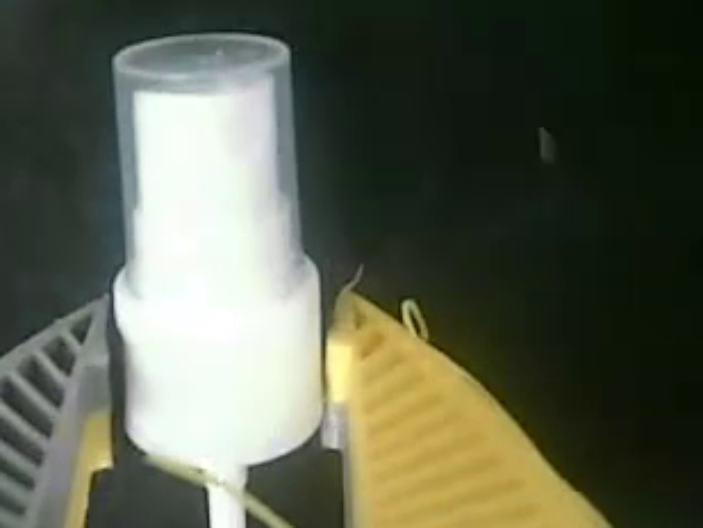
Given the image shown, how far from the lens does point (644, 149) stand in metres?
0.149

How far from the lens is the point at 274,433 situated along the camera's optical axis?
12.5cm

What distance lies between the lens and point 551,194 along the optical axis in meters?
0.152

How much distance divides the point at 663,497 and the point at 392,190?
0.077m

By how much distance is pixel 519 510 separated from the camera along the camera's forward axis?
0.099 m

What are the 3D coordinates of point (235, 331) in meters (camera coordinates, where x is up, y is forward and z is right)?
(-0.008, 0.119, -0.013)

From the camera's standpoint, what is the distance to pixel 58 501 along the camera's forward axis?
102 millimetres

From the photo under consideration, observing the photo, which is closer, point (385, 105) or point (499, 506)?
point (499, 506)

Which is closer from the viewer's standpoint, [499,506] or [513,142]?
[499,506]

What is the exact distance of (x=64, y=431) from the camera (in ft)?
0.348

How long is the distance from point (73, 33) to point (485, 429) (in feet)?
0.241

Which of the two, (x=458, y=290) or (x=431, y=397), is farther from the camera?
(x=458, y=290)

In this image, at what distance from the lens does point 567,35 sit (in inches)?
5.48

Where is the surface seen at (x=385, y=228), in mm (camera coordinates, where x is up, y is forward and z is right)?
(5, 153, 5)

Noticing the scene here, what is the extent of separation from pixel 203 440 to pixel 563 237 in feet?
0.208

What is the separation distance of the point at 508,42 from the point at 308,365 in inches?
2.01

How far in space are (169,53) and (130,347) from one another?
0.035 metres

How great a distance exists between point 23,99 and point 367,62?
1.87 inches

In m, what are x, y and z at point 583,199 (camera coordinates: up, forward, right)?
(0.009, 0.153, 0.033)

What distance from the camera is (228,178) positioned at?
0.369 feet

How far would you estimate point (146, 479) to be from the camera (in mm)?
174
